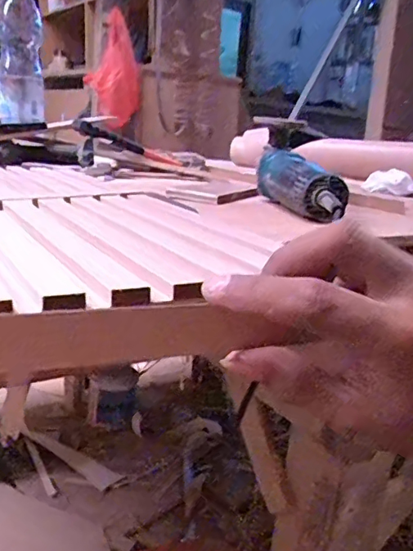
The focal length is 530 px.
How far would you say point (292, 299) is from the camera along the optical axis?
0.682 feet

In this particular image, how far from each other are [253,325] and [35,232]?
31.0cm

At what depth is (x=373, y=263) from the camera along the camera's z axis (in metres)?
0.219

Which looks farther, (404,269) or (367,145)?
(367,145)

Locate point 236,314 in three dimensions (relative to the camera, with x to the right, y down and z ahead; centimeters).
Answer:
(1.3, 1.7, 22.1)

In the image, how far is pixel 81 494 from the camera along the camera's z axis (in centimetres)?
136.4

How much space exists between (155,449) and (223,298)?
1304 mm

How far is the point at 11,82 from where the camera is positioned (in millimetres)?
1102

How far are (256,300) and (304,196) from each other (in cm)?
40.9

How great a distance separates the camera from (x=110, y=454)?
1.409m

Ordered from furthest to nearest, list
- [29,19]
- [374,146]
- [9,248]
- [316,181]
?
[374,146] > [29,19] > [316,181] > [9,248]

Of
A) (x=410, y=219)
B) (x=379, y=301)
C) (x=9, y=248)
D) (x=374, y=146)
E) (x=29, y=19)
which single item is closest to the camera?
(x=379, y=301)

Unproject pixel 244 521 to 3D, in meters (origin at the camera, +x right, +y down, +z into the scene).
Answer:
(0.091, 0.583, 1.206)

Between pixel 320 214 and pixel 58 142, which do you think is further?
pixel 58 142

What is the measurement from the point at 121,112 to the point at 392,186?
5.039ft

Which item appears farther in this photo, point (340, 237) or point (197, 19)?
point (197, 19)

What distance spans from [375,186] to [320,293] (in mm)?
1078

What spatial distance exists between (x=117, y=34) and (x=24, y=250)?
8.349 ft

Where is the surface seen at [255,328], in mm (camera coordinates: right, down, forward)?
(21, 23, 224)

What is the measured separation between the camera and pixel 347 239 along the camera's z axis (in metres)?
0.216

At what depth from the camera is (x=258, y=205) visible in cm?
75.4

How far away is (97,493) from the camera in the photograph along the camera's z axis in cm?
137.7

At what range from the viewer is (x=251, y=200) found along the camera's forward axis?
0.765m
